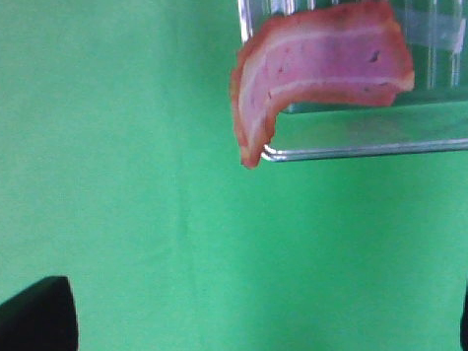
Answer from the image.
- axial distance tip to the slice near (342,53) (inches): 5.1
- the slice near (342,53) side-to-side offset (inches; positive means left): -1.4
